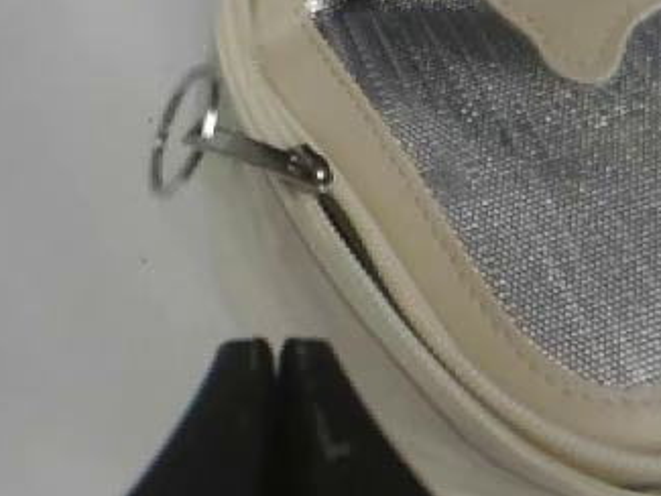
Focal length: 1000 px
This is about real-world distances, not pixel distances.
Determine the distance from the spot at (592,409) to the spot at (466,238). 3.7 cm
Determine the distance from the spot at (94,427) to the spot at (428,196). 15.9 cm
Determine the distance from the spot at (279,131) to the spot at (519,419). 6.9 cm
Given the spot at (94,427) and the spot at (466,238), return the one farther from the camera. the spot at (94,427)
